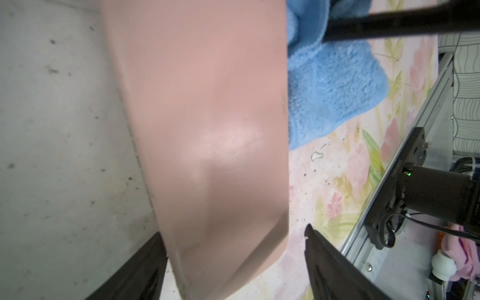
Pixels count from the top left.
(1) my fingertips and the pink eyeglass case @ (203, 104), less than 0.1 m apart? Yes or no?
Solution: yes
